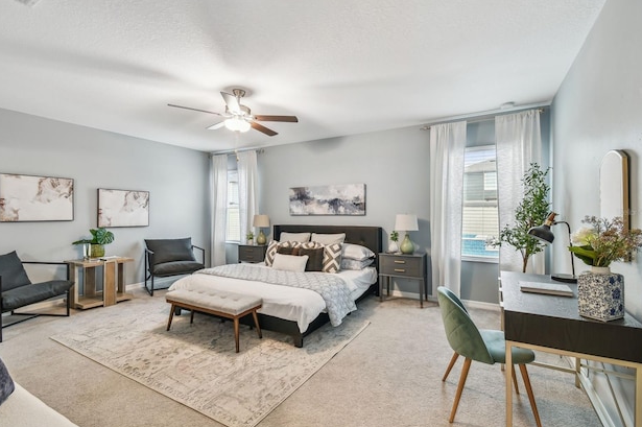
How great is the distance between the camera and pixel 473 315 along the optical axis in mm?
3913

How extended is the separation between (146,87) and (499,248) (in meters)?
4.65

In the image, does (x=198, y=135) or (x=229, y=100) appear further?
(x=198, y=135)

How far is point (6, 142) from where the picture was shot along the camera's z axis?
3.91 meters

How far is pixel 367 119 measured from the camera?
4.36 meters

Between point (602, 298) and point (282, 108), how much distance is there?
3520 millimetres

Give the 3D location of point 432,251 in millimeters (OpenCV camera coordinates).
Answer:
(1638, 550, 4446)

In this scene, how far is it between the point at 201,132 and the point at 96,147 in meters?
1.65

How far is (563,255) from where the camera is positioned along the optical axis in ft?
9.98

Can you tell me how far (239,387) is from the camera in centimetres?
232

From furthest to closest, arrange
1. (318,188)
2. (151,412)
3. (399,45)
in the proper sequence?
(318,188) > (399,45) > (151,412)

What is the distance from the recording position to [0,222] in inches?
152

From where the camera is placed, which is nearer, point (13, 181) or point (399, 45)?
point (399, 45)

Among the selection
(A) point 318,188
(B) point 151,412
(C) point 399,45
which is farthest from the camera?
(A) point 318,188

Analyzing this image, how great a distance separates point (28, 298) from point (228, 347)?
243 cm

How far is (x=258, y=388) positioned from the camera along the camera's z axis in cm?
231

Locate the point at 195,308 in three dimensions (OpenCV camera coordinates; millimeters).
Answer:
(-1330, 1007, 3203)

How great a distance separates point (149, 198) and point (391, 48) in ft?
16.3

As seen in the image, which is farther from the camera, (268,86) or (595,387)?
(268,86)

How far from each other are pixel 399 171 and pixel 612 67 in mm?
3024

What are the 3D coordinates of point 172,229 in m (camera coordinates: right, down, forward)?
(-2.96, 0.31, 6.01)

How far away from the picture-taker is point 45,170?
13.9 ft

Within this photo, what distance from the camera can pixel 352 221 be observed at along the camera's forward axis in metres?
5.24
